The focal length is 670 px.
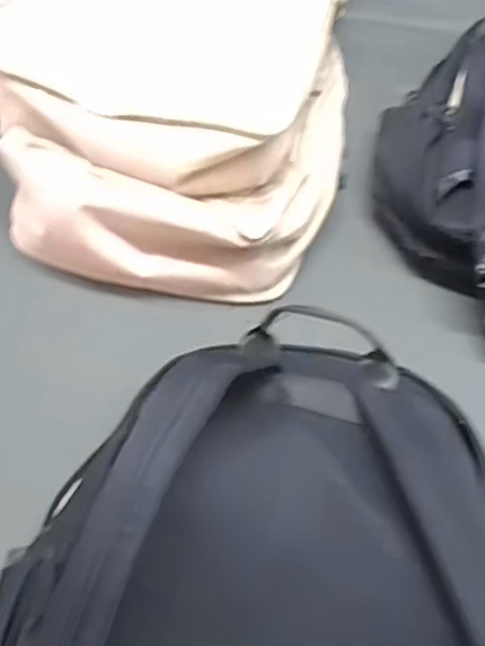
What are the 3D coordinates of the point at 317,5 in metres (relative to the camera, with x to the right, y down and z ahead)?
(0.072, -0.308, 0.648)

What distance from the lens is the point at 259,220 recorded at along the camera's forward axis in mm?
573

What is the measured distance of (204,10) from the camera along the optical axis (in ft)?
2.109

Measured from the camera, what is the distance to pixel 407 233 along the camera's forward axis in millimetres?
629

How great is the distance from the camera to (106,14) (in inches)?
24.23

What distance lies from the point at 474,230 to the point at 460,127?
14.8 cm

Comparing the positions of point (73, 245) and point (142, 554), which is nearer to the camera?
point (142, 554)

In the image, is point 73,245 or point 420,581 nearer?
point 420,581

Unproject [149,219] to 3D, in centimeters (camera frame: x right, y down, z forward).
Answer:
(-8.0, -8.9, 57.7)

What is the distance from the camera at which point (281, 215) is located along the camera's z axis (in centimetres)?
57.6

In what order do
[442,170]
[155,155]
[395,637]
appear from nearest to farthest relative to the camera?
1. [395,637]
2. [155,155]
3. [442,170]

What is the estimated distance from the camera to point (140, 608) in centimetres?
41.8

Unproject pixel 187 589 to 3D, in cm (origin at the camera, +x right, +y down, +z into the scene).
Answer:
(-3.5, 16.7, 42.6)

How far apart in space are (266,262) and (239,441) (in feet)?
0.649

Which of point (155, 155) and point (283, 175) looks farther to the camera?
point (283, 175)

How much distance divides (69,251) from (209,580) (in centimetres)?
31.5

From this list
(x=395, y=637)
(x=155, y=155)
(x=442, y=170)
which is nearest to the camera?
(x=395, y=637)

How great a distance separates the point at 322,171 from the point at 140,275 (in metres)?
0.193

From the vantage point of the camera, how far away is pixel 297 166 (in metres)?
0.618

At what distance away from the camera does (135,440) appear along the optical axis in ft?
1.406

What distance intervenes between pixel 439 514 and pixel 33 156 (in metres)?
0.445

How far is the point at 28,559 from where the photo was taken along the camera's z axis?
1.452 ft

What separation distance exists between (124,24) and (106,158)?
0.146 meters
